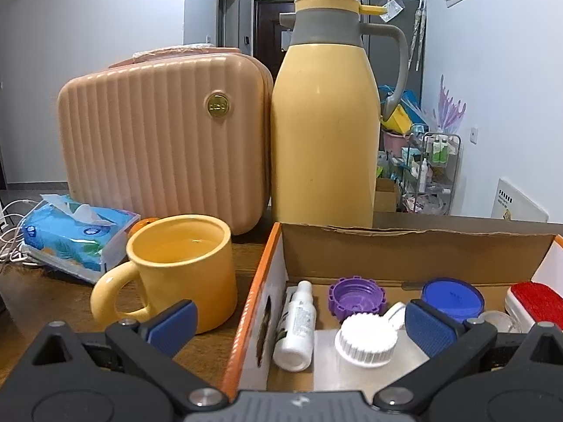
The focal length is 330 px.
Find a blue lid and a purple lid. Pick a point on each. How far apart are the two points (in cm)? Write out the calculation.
Blue lid: pixel (456, 298), depth ≈ 28.4 cm
Purple lid: pixel (350, 296), depth ≈ 29.3 cm
Difference in the image plane ≈ 10.5 cm
Depth difference = 29.3 − 28.4 = 0.9 cm
Total distance = √(difference in the image plane² + depth difference²) = √(10.5² + 0.9²) = 10.5 cm
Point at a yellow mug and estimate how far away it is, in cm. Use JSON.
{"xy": [198, 276], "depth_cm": 24.4}
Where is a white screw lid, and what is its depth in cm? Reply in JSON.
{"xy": [367, 339], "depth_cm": 18.7}
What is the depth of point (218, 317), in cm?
27.2
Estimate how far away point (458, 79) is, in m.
1.757
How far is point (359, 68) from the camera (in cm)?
34.2
